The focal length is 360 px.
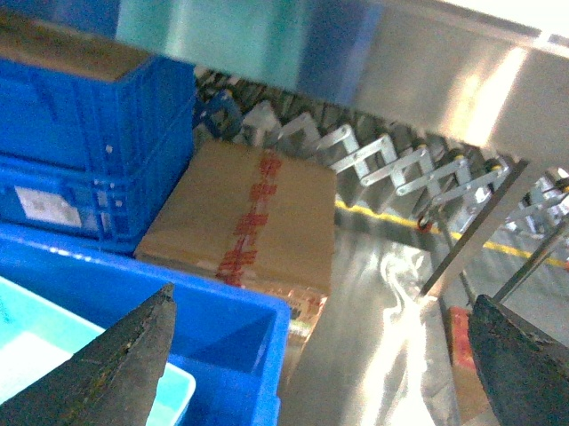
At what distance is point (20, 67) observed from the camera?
0.47 metres

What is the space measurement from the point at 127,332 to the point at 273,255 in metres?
0.65

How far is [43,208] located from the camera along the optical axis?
63.2 centimetres

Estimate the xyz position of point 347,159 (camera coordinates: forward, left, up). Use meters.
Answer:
(1.043, -0.176, 0.180)

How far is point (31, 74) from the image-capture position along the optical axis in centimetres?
47.7

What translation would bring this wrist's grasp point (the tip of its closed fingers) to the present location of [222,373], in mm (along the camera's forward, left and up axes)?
(425, 105, -205)

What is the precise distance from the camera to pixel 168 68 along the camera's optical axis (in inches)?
25.72

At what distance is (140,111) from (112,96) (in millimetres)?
75

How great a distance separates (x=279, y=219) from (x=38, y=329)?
0.48 m

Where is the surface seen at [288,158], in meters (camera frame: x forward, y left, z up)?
(1.007, -0.003, 0.176)

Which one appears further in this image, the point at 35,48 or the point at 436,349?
the point at 436,349

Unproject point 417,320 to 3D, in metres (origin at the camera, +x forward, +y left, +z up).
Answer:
(0.918, -0.339, -0.262)

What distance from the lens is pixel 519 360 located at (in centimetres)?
7.9

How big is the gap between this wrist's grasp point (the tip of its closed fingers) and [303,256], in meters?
0.65

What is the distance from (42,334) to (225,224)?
1.227ft

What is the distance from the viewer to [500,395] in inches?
3.39

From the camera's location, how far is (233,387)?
20.26 inches

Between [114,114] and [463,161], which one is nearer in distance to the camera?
[114,114]

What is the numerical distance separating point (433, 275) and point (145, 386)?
990 millimetres

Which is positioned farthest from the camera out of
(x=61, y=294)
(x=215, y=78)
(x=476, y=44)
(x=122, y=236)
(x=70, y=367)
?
(x=215, y=78)

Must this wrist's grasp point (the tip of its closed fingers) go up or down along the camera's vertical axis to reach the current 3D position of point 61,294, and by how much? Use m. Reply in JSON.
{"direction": "down", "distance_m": 0.077}

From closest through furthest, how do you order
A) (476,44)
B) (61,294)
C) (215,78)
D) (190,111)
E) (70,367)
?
(70,367), (476,44), (61,294), (190,111), (215,78)

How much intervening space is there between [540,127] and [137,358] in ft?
1.00

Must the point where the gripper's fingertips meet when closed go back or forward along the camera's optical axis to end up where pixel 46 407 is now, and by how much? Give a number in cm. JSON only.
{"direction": "back", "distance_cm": 4.1}

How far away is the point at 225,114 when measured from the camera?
3.455 ft

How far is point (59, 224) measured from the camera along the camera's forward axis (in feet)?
2.16
